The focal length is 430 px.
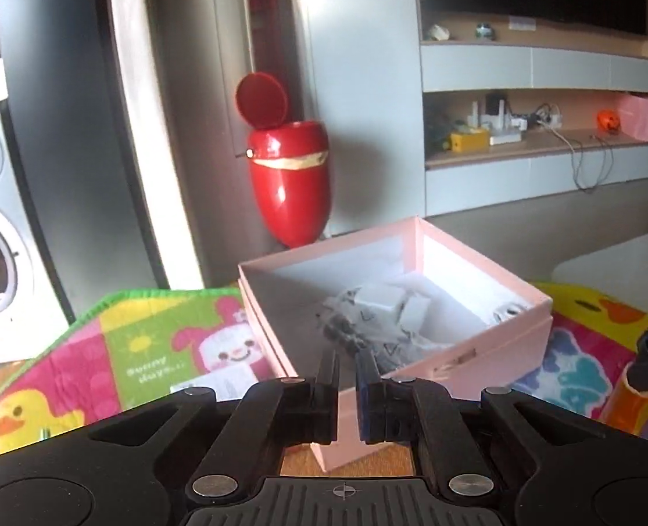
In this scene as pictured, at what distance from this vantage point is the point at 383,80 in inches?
62.59

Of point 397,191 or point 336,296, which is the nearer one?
point 336,296

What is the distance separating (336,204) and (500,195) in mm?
811

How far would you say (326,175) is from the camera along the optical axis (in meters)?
1.30

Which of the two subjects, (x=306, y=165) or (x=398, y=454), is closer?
(x=398, y=454)

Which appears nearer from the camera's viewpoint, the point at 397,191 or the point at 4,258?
the point at 4,258

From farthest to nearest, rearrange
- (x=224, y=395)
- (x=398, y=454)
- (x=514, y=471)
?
(x=224, y=395), (x=398, y=454), (x=514, y=471)

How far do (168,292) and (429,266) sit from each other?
0.990 feet

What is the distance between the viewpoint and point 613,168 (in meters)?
2.02

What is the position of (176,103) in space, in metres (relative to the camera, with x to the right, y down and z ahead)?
(-0.472, -0.504, 1.264)

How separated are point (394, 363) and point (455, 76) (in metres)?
1.67

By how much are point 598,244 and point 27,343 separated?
220.7 centimetres

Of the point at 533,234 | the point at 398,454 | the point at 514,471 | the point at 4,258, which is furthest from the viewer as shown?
the point at 533,234

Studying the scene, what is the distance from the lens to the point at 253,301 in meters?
0.35

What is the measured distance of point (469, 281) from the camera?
15.71 inches

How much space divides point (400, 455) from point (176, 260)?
1.11 m

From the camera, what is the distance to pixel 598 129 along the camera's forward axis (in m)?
2.18

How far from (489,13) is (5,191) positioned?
2.00 metres

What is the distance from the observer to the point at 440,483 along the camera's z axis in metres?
0.06

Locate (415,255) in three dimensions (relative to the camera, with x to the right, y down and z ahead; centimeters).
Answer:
(10.2, -0.8, 47.7)

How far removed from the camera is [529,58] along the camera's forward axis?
1.67 meters

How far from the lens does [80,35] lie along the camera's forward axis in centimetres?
90.0

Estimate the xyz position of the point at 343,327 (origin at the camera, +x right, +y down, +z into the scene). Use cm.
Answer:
(1.7, 5.5, 36.9)
